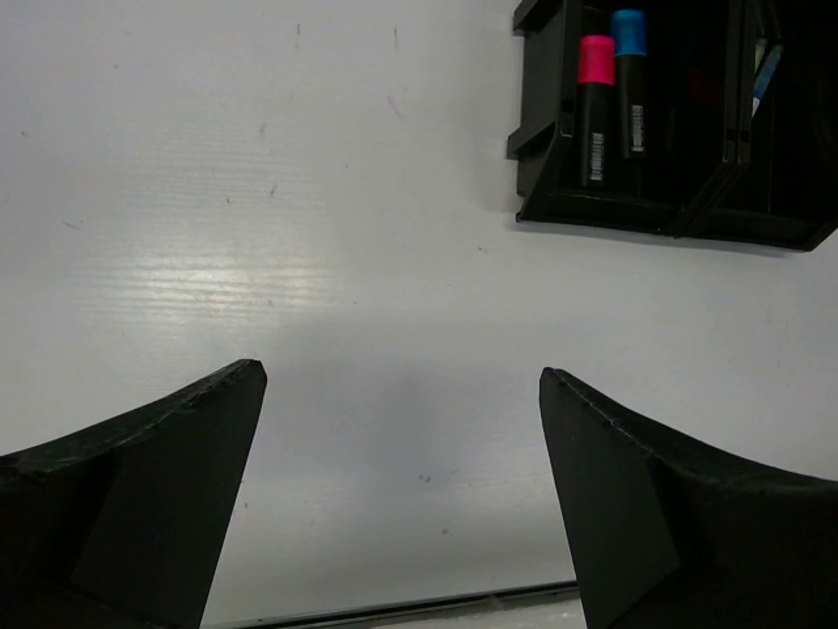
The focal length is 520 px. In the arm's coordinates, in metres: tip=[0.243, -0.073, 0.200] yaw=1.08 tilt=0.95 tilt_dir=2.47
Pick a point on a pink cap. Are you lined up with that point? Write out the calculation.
Pink cap: pixel (597, 46)
Where the gripper would land if it went straight down: (338, 358)
Gap right in the picture: about 0.175 m
Gap up in the picture: about 0.220 m
Picture right, in the arm's axes = (cos(yaw), sin(yaw)) = (cos(1.08), sin(1.08)) = (0.471, 0.882)
Picture up, in the arm's axes = (-sin(yaw), cos(yaw)) = (-0.882, 0.471)
Move = gap right * picture right + gap up * picture up = 0.175 * (0.471, 0.882) + 0.220 * (-0.882, 0.471) = (-0.112, 0.258) m
Target = tip + move = (0.243, -0.073) + (-0.112, 0.258) = (0.131, 0.185) m
Length of the move = sqrt((-0.112)^2 + 0.258^2) = 0.281 m
Lined up (within 0.02 m)? 0.281 >= 0.02, so no
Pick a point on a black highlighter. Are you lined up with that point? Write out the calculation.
Black highlighter: pixel (630, 20)
Where the gripper would land if it went straight down: (338, 358)
Gap right in the picture: about 0.202 m
Gap up in the picture: about 0.243 m
Picture right, in the arm's axes = (cos(yaw), sin(yaw)) = (cos(1.08), sin(1.08)) = (0.471, 0.882)
Picture up, in the arm's axes = (-sin(yaw), cos(yaw)) = (-0.882, 0.471)
Move = gap right * picture right + gap up * picture up = 0.202 * (0.471, 0.882) + 0.243 * (-0.882, 0.471) = (-0.119, 0.293) m
Target = tip + move = (0.243, -0.073) + (-0.119, 0.293) = (0.124, 0.220) m
Length of the move = sqrt((-0.119)^2 + 0.293^2) = 0.316 m
Lined up (within 0.02 m)? 0.316 >= 0.02, so no
